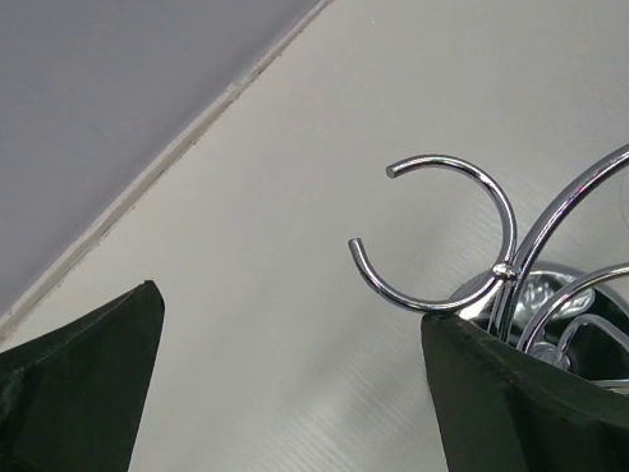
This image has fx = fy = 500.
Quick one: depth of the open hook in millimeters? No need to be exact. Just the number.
382

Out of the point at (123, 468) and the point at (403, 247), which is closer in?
point at (123, 468)

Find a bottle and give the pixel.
No bottle in view

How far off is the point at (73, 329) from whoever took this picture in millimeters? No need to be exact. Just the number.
109

